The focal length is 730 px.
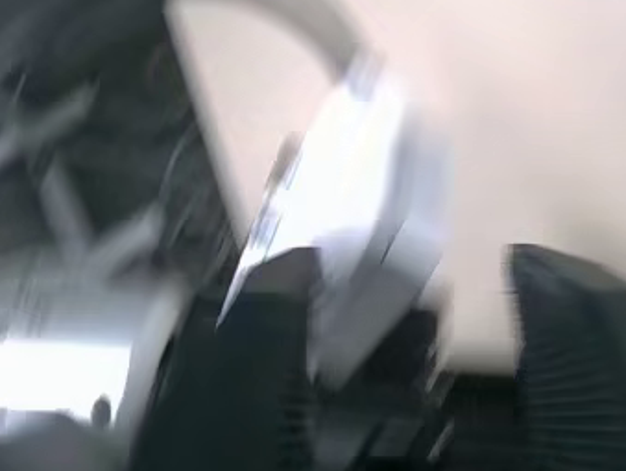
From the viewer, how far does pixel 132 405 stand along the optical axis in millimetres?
170

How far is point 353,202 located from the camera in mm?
119

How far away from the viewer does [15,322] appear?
0.183 meters

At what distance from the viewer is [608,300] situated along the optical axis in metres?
0.078

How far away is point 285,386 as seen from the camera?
0.067m

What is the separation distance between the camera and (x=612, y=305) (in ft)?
0.255

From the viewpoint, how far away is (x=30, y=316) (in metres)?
0.184
